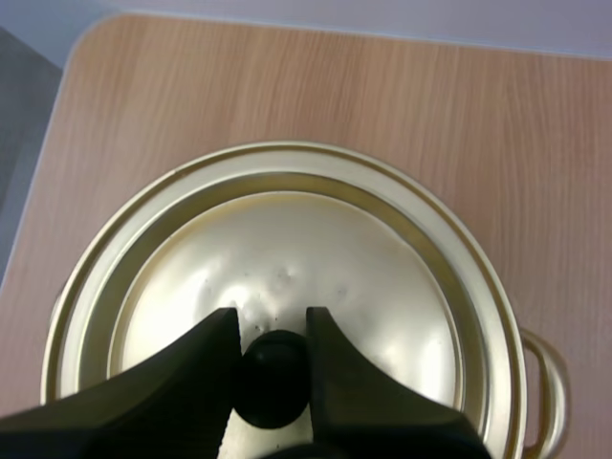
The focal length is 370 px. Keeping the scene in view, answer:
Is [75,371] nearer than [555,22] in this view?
Yes

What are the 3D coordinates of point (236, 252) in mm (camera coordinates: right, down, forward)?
(-31, 10, 152)

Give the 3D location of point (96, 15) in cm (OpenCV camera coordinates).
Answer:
(-17.6, -17.3, 30.0)

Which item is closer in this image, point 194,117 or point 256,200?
point 256,200

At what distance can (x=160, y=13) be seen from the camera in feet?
0.933

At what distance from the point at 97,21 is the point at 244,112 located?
0.493 ft

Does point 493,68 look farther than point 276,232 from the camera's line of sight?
Yes

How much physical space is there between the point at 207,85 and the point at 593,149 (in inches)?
10.45

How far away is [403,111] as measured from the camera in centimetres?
25.3

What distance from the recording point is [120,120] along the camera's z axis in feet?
0.903

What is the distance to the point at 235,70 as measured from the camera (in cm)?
27.1

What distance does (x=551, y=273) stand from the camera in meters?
0.227

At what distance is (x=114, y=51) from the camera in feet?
0.938

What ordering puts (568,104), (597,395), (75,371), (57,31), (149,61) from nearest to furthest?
(75,371)
(597,395)
(568,104)
(149,61)
(57,31)

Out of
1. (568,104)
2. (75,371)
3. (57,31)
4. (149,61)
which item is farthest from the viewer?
(57,31)

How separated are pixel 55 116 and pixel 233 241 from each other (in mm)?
228

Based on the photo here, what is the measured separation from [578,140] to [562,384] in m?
0.152

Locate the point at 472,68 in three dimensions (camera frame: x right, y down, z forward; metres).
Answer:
(0.109, -0.110, 0.252)

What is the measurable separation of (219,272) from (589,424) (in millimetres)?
226

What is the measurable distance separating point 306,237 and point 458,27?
192 millimetres

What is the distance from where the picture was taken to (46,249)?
26.5 centimetres

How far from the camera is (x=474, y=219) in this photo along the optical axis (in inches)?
9.31

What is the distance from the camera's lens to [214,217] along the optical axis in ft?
0.504
